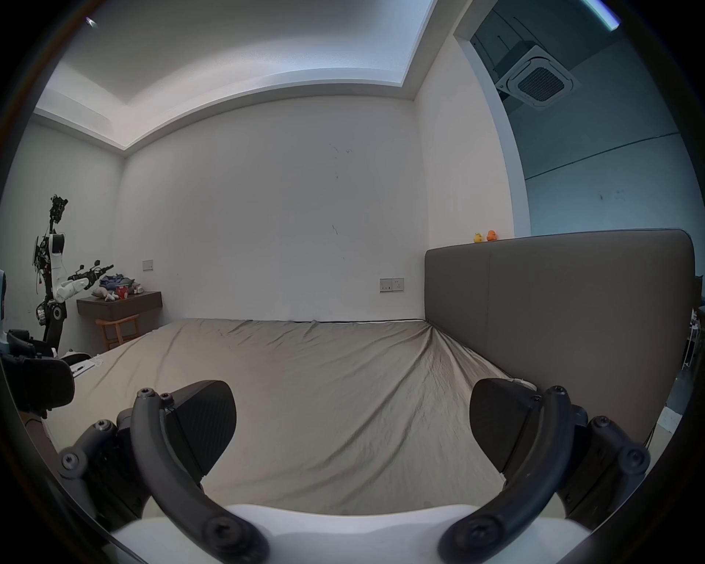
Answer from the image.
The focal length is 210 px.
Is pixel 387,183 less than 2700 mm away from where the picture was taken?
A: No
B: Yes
B: Yes
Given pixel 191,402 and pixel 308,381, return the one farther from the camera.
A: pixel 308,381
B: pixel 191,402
A: pixel 308,381
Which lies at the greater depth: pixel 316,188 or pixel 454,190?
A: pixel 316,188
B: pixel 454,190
A: pixel 316,188
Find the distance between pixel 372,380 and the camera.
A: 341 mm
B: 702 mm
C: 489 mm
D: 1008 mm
B: 702 mm
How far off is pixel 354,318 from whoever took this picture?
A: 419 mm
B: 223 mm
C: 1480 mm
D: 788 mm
C: 1480 mm
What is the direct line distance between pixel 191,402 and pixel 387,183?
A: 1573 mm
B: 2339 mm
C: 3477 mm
A: 1573 mm
